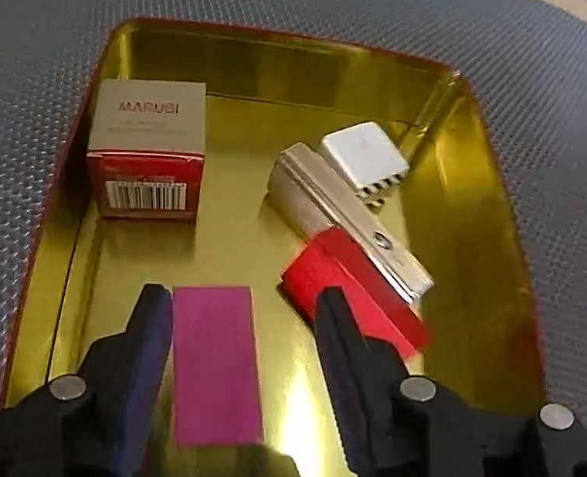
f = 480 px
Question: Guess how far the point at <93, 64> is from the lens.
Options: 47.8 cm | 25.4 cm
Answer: 25.4 cm

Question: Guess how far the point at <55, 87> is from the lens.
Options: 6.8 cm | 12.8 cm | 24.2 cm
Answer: 24.2 cm

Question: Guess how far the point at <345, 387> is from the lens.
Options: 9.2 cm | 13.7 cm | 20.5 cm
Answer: 9.2 cm

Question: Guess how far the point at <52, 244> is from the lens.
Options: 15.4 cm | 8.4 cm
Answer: 15.4 cm

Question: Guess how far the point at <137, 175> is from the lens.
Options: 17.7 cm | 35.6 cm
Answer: 17.7 cm

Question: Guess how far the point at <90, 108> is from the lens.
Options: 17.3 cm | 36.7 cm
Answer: 17.3 cm

